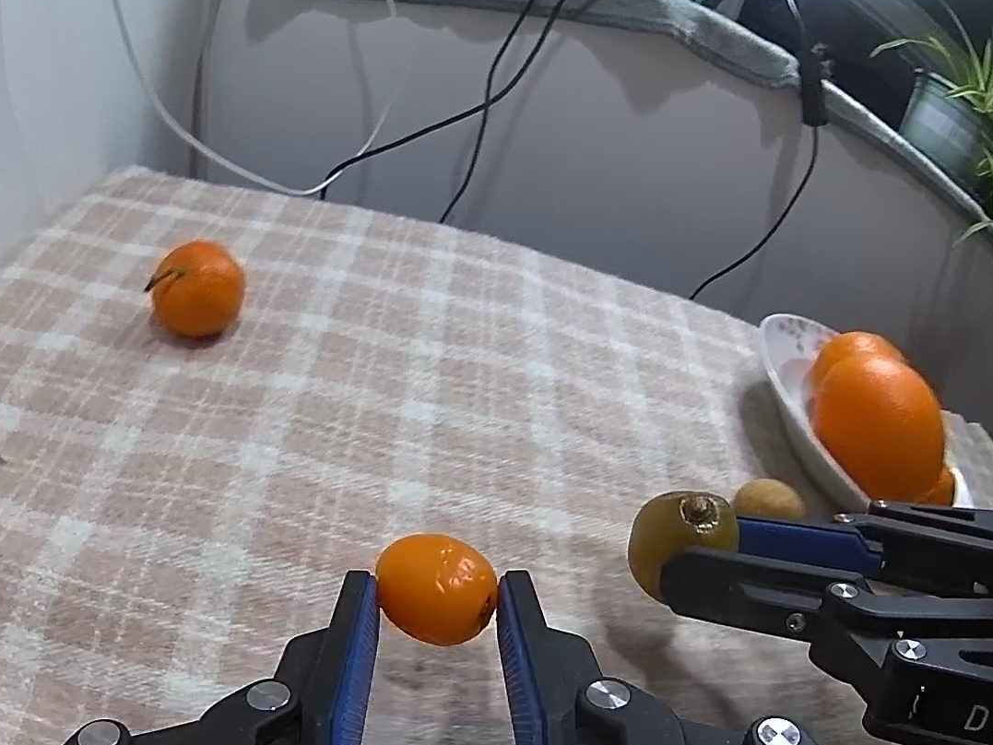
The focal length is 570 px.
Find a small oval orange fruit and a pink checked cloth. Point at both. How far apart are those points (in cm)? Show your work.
Small oval orange fruit: pixel (436, 586), depth ~ 11.4 cm
Pink checked cloth: pixel (356, 402), depth ~ 20.1 cm
Offset across the image ~ 5.3 cm
Depth offset = 20.1 - 11.4 = 8.7 cm
Distance = sqrt(offset across the image**2 + depth offset**2) = sqrt(5.3**2 + 8.7**2) = 10.2 cm
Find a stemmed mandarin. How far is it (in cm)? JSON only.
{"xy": [196, 287], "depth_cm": 18.9}
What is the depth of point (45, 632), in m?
0.115
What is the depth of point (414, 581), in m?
0.116
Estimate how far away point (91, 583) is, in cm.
12.9
